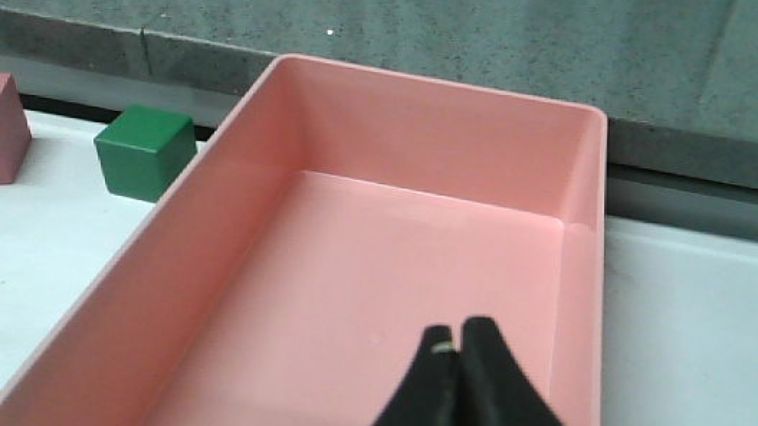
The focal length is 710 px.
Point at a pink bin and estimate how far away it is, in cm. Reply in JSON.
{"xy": [591, 161], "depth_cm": 49.1}
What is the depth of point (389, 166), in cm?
54.9
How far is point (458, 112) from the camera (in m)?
0.51
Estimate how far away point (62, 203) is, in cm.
51.7
